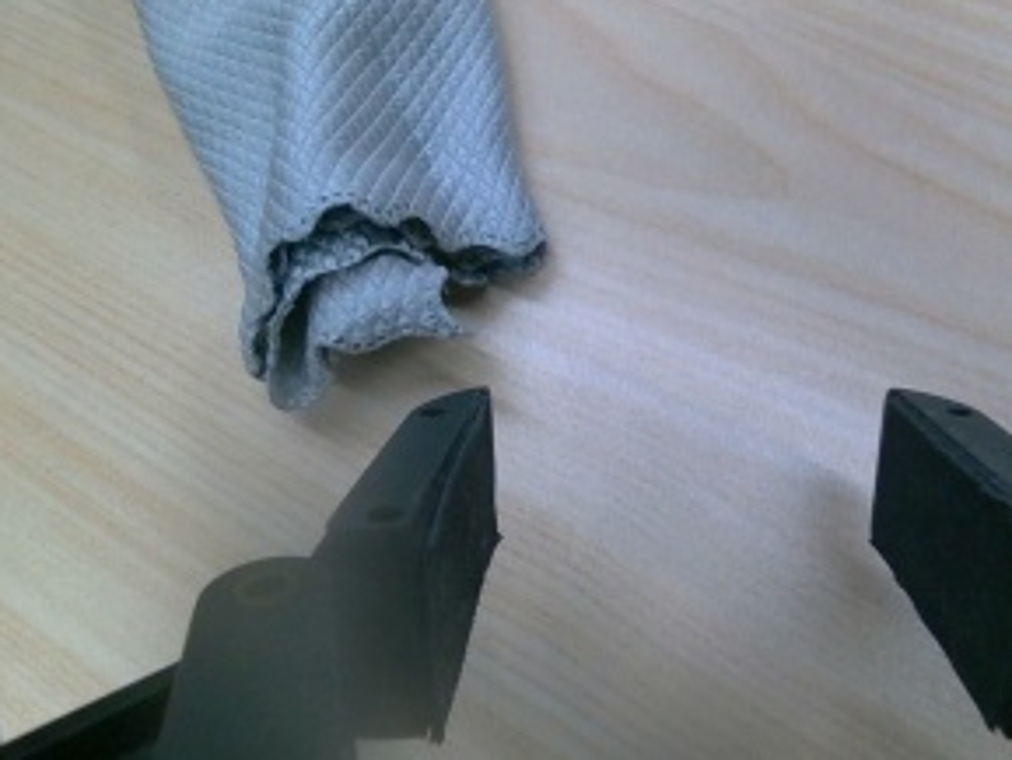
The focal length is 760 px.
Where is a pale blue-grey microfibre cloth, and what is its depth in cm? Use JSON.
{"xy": [334, 78], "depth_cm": 12.4}
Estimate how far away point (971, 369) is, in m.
0.128
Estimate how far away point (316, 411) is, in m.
0.136
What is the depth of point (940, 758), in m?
0.111
